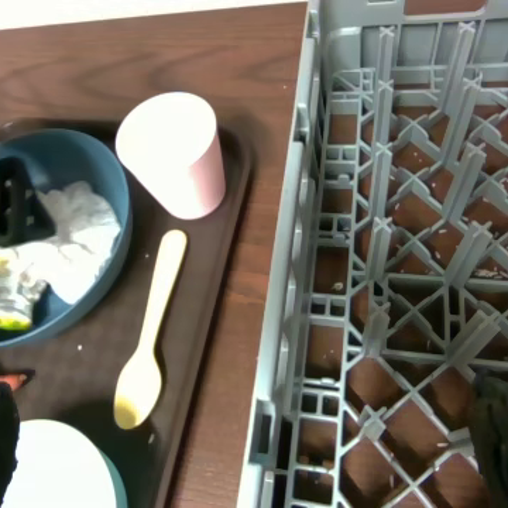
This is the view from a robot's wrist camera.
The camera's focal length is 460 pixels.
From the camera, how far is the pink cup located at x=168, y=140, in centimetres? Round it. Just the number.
35
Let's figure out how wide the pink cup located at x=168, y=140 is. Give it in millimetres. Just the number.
70
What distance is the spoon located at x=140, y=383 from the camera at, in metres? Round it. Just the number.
0.33
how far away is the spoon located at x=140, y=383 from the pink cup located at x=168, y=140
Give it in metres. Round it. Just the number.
0.18
